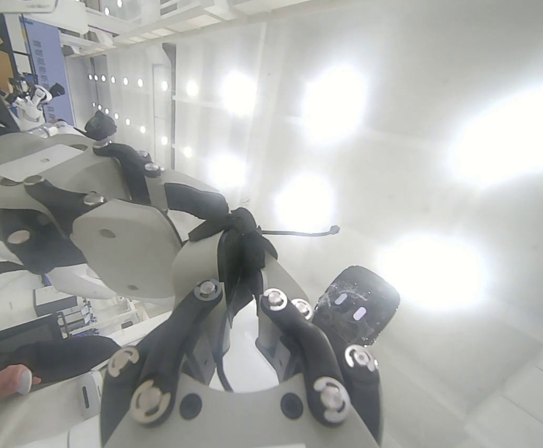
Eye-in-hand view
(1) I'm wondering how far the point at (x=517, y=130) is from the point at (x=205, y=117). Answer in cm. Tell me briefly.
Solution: About 498 centimeters, straight-line.
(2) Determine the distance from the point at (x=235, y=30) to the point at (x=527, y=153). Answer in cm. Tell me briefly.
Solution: Straight line: 485 centimeters.
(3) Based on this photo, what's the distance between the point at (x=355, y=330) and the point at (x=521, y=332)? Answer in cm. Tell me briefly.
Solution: The distance is about 427 centimeters.
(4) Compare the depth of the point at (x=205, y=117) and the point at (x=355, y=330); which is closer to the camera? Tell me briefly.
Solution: That would be the point at (x=355, y=330).
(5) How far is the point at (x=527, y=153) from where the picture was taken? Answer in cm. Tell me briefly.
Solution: 309 centimeters or so.
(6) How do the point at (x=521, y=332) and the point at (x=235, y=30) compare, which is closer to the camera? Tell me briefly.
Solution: Looks like the point at (x=521, y=332).
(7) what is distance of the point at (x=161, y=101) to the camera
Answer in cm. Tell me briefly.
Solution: The point at (x=161, y=101) sits about 559 centimeters away.
